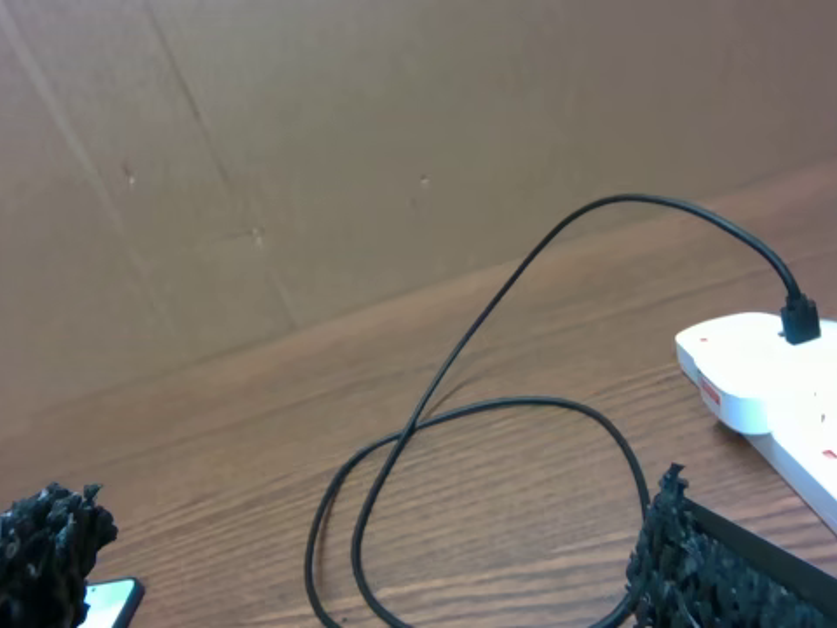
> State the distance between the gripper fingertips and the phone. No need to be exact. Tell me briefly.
Around 353 millimeters, I'd say.
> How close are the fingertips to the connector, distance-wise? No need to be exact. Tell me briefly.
approx 267 millimeters
